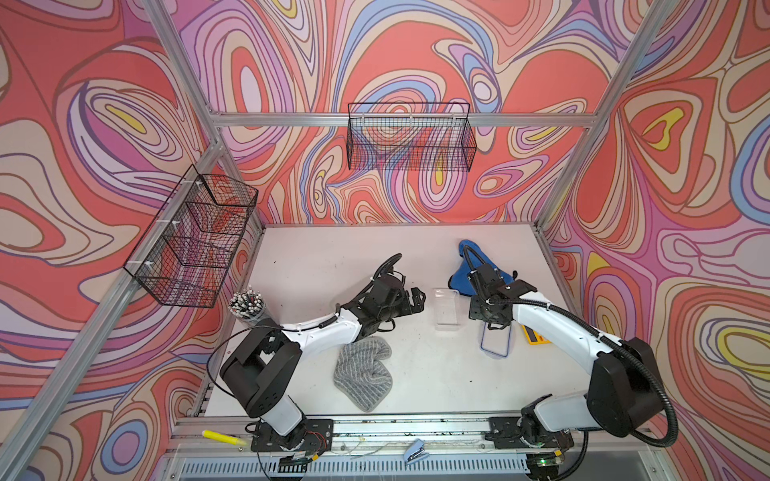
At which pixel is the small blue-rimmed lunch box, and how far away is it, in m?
(494, 352), 0.882 m
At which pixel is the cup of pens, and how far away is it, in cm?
(252, 306), 78.1 cm
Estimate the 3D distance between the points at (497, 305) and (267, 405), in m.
0.467
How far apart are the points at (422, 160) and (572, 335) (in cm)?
74.9
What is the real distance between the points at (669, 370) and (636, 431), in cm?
37.0
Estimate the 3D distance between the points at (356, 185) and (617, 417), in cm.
96.4
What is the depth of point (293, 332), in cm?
49.7
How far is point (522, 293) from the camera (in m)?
0.603
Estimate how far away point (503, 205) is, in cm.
120.3
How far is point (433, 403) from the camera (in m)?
0.805
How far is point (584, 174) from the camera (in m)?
1.002
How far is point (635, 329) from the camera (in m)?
0.787
